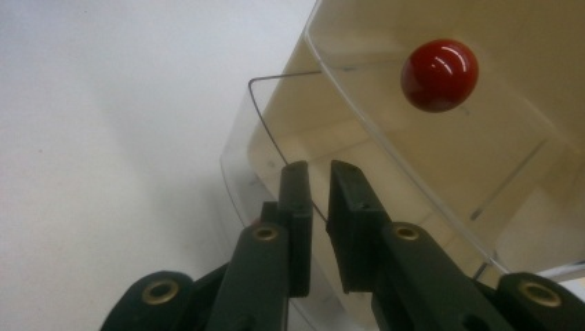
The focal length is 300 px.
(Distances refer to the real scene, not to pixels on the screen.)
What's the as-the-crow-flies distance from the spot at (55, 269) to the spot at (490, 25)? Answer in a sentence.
The vector from the spot at (55, 269) to the spot at (490, 25) has a length of 28.5 centimetres.
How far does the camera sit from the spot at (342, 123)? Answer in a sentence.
The spot at (342, 123) is at a depth of 23.8 centimetres.
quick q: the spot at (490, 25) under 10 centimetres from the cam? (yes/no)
No
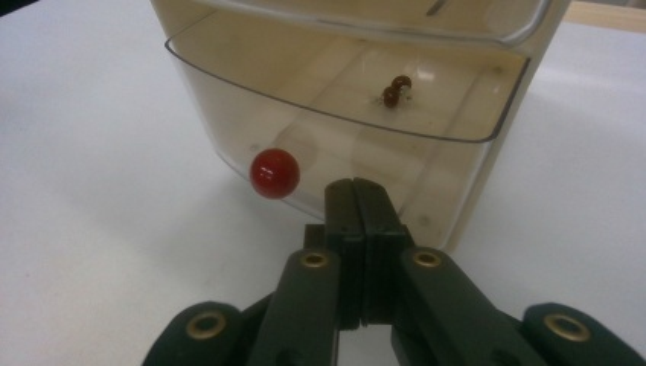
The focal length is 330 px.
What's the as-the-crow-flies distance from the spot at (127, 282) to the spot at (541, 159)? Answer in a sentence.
The vector from the spot at (127, 282) to the spot at (541, 159) has a length of 22.3 centimetres.
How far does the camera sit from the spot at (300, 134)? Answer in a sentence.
The spot at (300, 134) is at a depth of 18.2 centimetres.
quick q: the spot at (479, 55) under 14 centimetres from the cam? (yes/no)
No
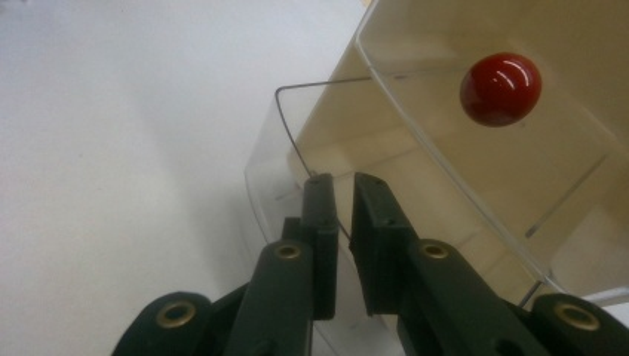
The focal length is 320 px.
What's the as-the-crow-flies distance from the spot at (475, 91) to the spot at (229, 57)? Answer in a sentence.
The vector from the spot at (475, 91) to the spot at (229, 57) has a length of 22.4 centimetres.
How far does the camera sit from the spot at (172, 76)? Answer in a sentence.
The spot at (172, 76) is at a depth of 22.4 centimetres.
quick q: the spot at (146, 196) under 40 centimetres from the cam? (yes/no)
Yes
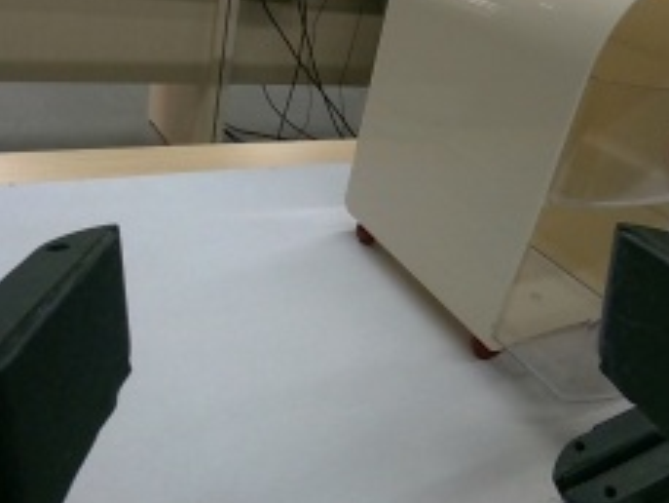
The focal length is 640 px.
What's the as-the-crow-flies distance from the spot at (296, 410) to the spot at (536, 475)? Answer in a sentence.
The vector from the spot at (296, 410) to the spot at (536, 475) has a length of 11.3 centimetres.
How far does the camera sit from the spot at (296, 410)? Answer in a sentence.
The spot at (296, 410) is at a depth of 30.1 centimetres.
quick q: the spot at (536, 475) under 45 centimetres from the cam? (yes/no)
Yes
